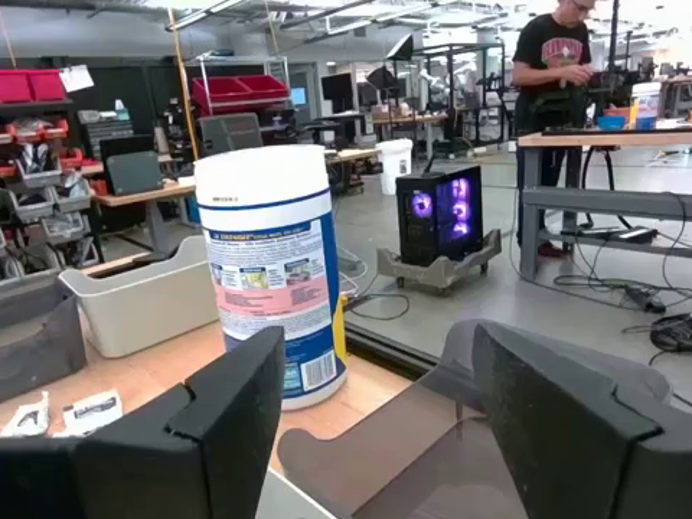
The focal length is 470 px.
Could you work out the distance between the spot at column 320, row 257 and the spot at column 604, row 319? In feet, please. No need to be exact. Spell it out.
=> Six feet.
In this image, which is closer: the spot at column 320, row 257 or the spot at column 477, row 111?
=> The spot at column 320, row 257.
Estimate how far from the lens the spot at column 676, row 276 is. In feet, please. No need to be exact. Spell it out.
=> Eight feet.
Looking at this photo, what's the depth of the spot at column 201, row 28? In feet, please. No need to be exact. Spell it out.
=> Fifteen feet.
